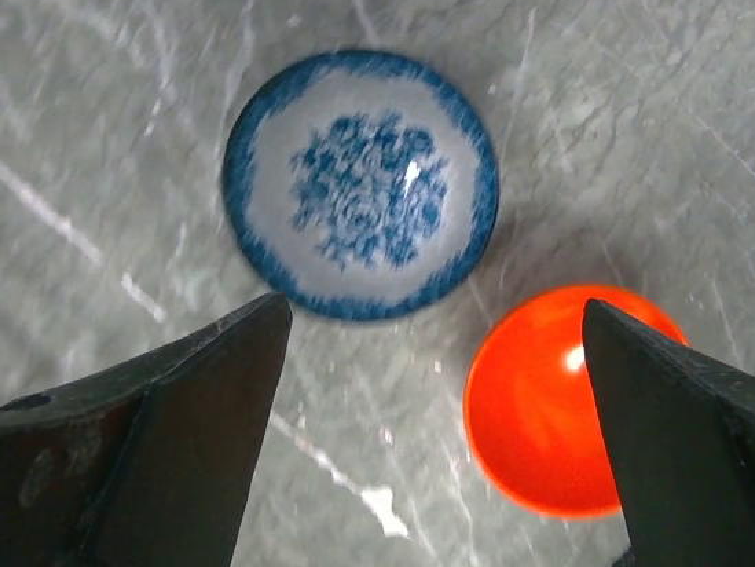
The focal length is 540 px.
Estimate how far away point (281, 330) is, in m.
0.14
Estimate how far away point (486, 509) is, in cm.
31.2
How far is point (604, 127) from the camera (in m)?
0.29
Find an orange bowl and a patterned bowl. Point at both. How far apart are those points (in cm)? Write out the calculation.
Orange bowl: at (537, 442), depth ≈ 27.8 cm
Patterned bowl: at (362, 167), depth ≈ 27.7 cm
Offset across the image ≈ 16.8 cm
Depth offset = 27.8 − 27.7 = 0.1 cm
Distance = √(offset across the image² + depth offset²) = √(16.8² + 0.1²) = 16.8 cm
